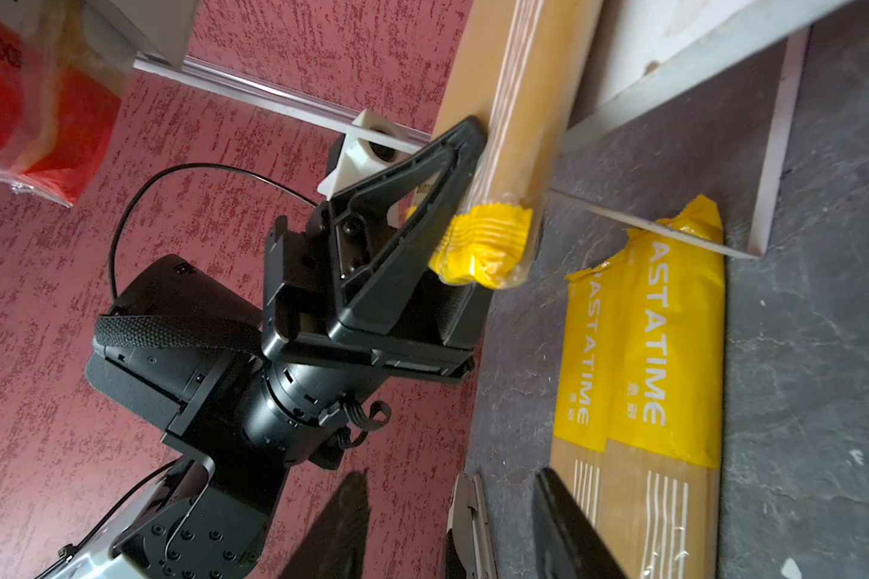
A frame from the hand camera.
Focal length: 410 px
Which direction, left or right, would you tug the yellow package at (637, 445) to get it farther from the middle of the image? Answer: Right
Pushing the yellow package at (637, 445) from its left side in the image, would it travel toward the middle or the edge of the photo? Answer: The edge
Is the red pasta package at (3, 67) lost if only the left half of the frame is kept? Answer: No
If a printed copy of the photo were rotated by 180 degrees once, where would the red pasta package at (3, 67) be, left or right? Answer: Right
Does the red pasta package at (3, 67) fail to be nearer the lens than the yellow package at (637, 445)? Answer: No
